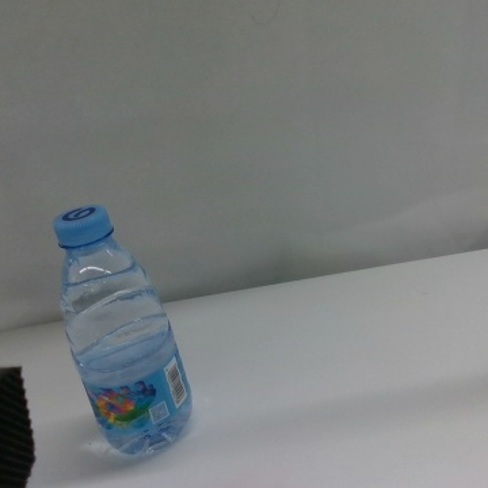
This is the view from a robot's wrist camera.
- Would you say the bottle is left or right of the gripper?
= left
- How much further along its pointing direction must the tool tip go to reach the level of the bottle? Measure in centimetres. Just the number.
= 22.8
